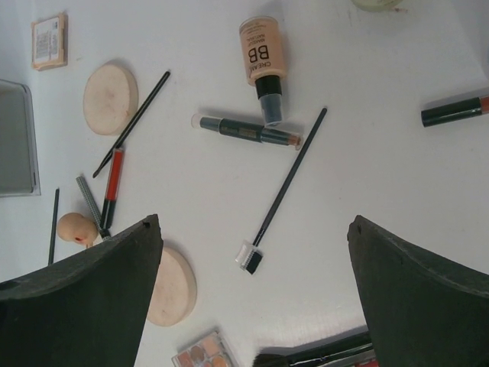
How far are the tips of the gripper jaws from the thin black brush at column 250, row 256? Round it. 19 cm
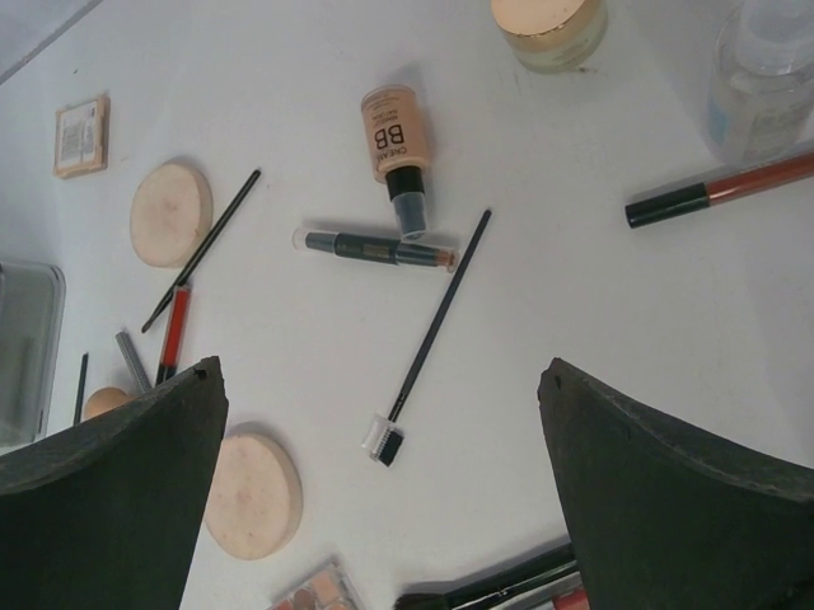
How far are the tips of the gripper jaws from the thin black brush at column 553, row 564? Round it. 21 cm
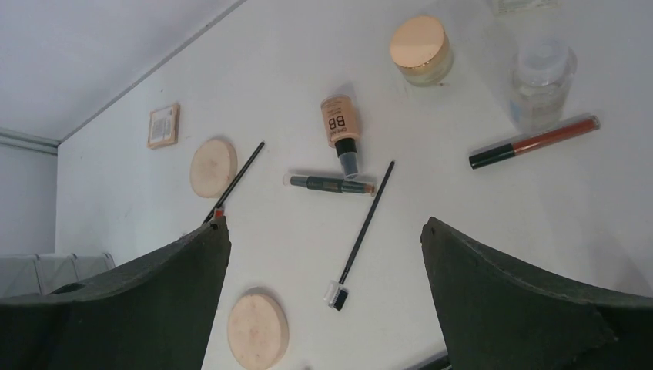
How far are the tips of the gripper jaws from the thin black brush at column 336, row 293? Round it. 24 cm
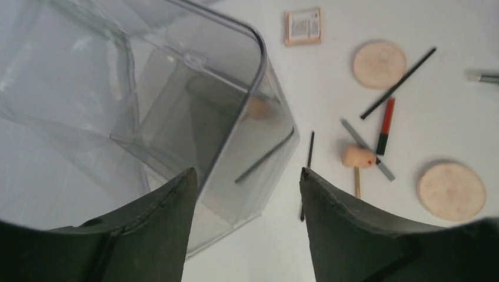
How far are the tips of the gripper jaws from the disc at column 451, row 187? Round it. 41 cm
